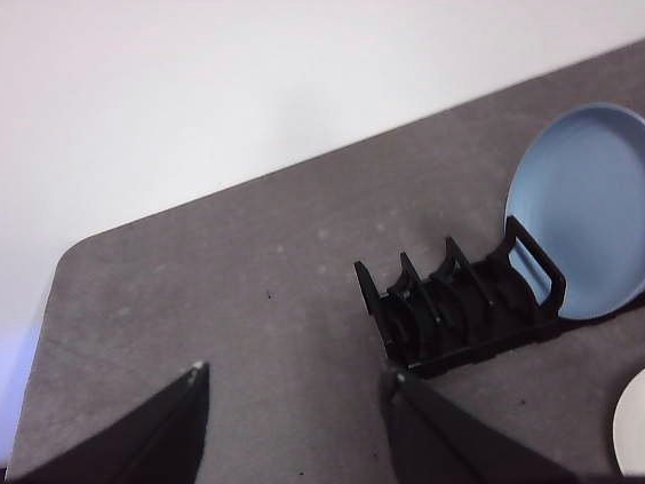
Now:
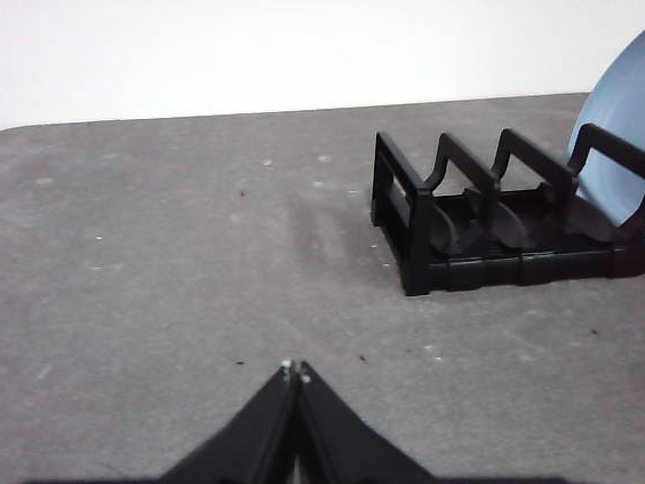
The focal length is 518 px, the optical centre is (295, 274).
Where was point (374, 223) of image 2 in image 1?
[369, 312]
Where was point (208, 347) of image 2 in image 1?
[278, 463]
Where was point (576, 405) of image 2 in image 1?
hidden
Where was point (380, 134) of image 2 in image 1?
[357, 262]
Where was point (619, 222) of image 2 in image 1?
[538, 302]
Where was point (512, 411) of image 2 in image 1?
hidden
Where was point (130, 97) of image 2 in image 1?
[156, 195]
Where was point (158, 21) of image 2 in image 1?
[160, 136]
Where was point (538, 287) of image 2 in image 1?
[487, 363]
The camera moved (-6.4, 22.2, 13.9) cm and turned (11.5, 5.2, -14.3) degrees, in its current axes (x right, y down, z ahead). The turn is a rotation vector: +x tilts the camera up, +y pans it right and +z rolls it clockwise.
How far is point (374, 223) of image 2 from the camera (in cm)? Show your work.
Same point in image 1: (369, 312)
Lens distortion: small
Without the rotation = (369, 312) rotated by (-11.5, -5.2, 14.3) degrees = (299, 430)
Disparity in y = 430 - 223 = 207 px
Pixels from centre = 430 - 274 = 156 px
Depth = (focal length * move down - pixels from centre * move ahead) / disparity = (518 * 22.2 - 156 * 13.9) / 207 = (11499.6 - 2168.4) / 207 = 9331.2 / 207 = 45.1 cm
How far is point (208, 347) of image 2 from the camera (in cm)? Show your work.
Same point in image 1: (278, 463)
Lens distortion: small
Without the rotation = (278, 463) rotated by (-11.5, -5.2, 14.3) degrees = (161, 576)
Disparity in y = 576 - 347 = 229 px
Pixels from centre = 576 - 274 = 302 px
Depth = (focal length * move down - pixels from centre * move ahead) / disparity = (518 * 22.2 - 302 * 13.9) / 229 = (11499.6 - 4197.8) / 229 = 7301.8 / 229 = 31.9 cm
